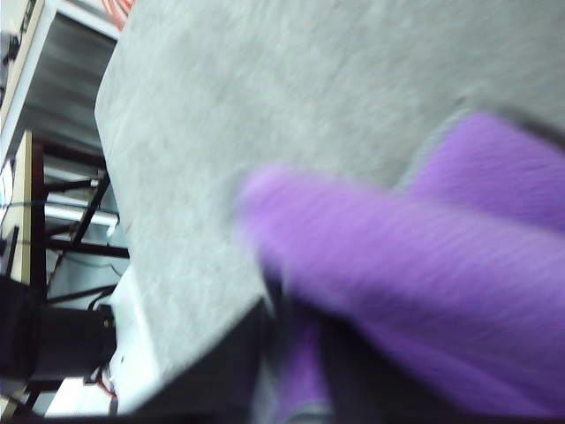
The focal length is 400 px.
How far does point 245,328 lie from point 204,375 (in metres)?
0.022

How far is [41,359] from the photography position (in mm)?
326

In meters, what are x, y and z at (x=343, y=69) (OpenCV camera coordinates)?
(0.029, -0.075, 0.213)

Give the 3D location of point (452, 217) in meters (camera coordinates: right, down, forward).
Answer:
(0.047, 0.002, 0.116)

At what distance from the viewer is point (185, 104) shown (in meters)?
0.356

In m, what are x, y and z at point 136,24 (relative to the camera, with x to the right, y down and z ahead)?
(-0.204, -0.248, 0.534)

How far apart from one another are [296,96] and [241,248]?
9.8 centimetres

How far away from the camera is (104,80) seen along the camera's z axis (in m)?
0.596

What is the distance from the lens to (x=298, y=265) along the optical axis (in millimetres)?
118

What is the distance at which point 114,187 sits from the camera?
1.496 feet

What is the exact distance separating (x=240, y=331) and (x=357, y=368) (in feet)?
0.101

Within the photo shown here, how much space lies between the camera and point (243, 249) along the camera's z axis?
0.804 feet

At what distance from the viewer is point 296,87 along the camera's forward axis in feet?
0.791

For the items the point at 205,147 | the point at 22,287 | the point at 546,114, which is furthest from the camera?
the point at 22,287

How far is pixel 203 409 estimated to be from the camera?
6.7 cm

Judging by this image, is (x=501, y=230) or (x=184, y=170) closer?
(x=501, y=230)

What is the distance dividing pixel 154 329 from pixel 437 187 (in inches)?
9.92

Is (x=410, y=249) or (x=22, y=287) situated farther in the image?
(x=22, y=287)

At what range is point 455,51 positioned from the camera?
165 millimetres

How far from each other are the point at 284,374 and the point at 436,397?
0.049 metres

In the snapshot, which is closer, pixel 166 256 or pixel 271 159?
pixel 271 159

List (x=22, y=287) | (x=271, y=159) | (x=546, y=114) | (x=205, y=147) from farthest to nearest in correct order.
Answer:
(x=22, y=287) → (x=205, y=147) → (x=271, y=159) → (x=546, y=114)

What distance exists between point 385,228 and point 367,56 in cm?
12.1
